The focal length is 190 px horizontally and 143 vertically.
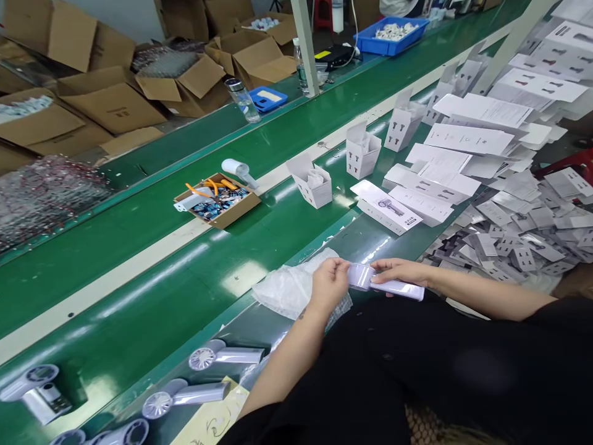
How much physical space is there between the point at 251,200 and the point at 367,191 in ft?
1.267

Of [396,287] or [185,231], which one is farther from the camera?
[185,231]

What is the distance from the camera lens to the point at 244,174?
2.256 ft

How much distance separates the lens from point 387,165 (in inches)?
32.48

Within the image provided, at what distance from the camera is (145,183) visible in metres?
0.902

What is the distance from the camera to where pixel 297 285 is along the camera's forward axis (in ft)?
1.692

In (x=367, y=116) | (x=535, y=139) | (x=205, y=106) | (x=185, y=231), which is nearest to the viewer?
(x=535, y=139)

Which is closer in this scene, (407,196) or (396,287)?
(396,287)

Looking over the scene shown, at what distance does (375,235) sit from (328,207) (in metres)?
0.232

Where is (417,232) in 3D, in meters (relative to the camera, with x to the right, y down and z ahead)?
(0.409, 0.043, 0.589)

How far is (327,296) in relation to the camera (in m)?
0.323

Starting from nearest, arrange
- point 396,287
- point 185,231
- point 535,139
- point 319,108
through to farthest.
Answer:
point 396,287 < point 535,139 < point 185,231 < point 319,108

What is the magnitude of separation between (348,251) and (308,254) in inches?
5.00

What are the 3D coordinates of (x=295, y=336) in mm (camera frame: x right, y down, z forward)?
(0, 230, 303)

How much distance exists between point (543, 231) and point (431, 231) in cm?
135.6

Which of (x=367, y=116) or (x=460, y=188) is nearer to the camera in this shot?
(x=460, y=188)

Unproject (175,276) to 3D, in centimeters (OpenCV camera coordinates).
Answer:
(-36.6, 22.4, 69.5)

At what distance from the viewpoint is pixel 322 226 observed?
681 mm

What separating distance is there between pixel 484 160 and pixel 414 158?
0.654 feet

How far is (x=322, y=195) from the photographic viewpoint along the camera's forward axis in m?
0.607

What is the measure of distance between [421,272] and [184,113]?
9.653 ft

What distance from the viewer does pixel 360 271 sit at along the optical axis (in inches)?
15.37

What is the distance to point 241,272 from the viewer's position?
0.652m
